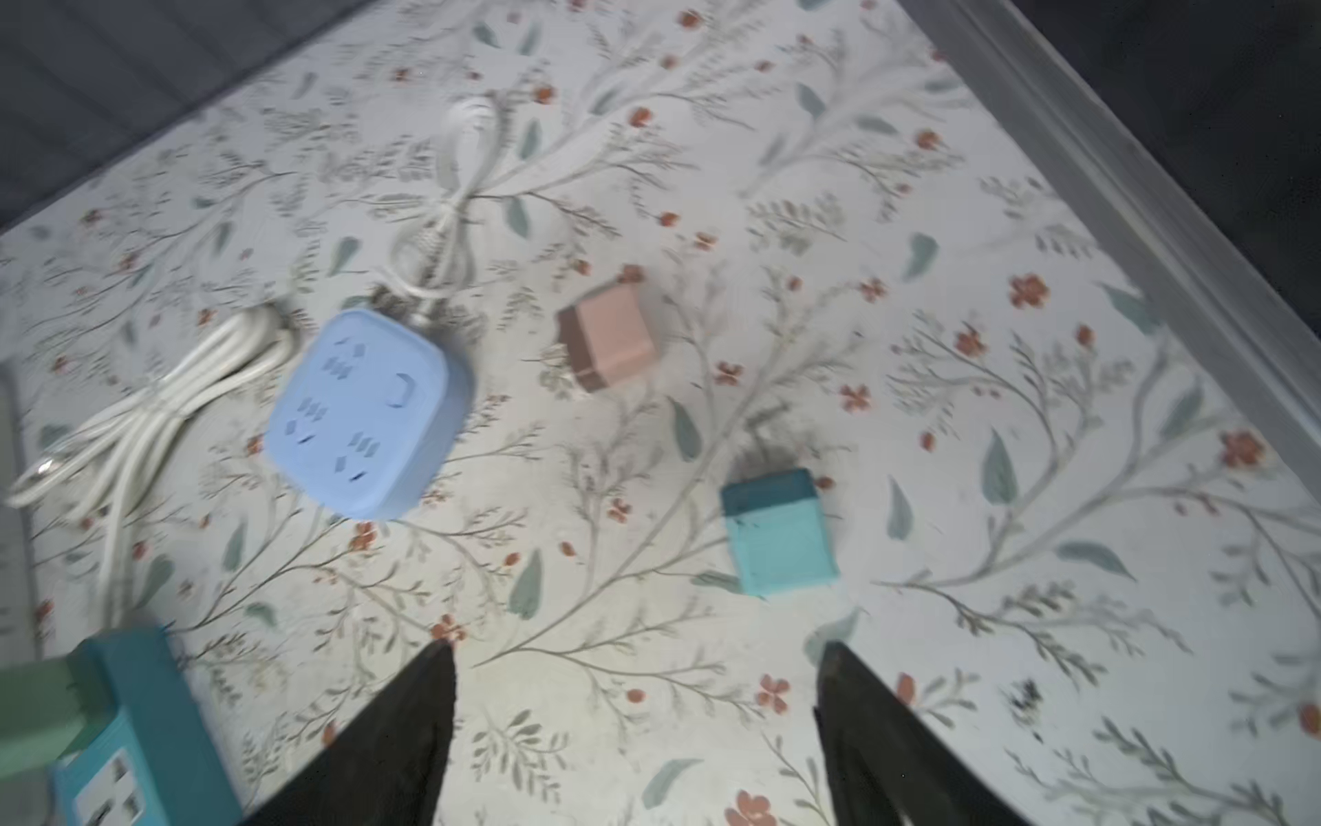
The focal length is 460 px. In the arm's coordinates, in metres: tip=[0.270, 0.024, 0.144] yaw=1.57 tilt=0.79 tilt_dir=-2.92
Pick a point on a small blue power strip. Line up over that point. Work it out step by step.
Small blue power strip: pixel (373, 405)
Where the gripper would land: (694, 602)
Offset right in the picture ~ -0.166 m
Offset up in the picture ~ 0.093 m
Picture right, in the arm's axes = (cos(yaw), sin(yaw)) = (cos(1.57), sin(1.57)) = (0.001, 1.000)
Picture up, in the arm's axes = (-sin(yaw), cos(yaw)) = (-1.000, 0.001)
Move = offset right * picture right + offset up * picture up = -0.166 * (0.001, 1.000) + 0.093 * (-1.000, 0.001) = (-0.093, -0.166) m
Goal = tip + move = (0.270, 0.024) + (-0.093, -0.166) = (0.177, -0.142) m
Length of the move = sqrt((-0.093)**2 + (-0.166)**2) = 0.190 m
Already lined up (within 0.02 m)? 0.190 >= 0.02, so no
